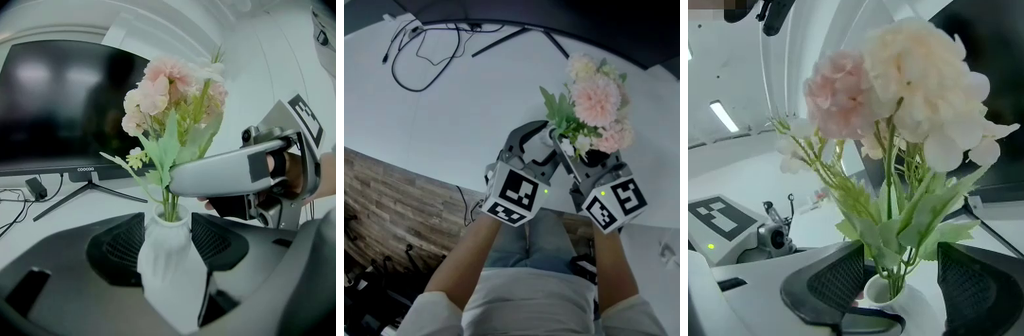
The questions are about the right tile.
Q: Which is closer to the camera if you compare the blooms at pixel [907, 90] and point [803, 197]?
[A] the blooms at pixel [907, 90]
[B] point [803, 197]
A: [A] the blooms at pixel [907, 90]
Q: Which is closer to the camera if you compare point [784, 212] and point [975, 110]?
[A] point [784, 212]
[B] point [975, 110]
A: [B] point [975, 110]
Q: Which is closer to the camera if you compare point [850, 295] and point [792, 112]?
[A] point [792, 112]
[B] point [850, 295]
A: [B] point [850, 295]
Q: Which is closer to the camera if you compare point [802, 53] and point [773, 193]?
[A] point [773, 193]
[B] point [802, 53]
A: [B] point [802, 53]
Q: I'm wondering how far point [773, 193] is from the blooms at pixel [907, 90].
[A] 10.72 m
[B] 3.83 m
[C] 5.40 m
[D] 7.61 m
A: [B] 3.83 m
